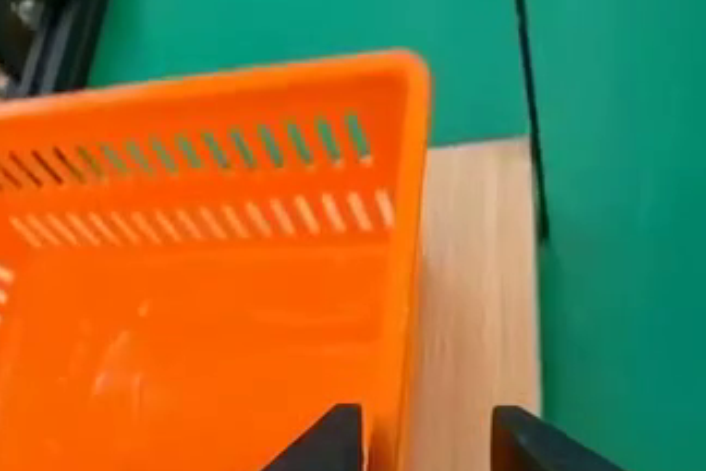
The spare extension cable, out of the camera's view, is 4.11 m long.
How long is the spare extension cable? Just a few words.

4.11 m long

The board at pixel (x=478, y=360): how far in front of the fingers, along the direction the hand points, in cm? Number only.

5.5

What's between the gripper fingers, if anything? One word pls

Basket

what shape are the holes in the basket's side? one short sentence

They are narrow, elongated slots.

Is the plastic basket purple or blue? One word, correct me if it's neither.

Orange

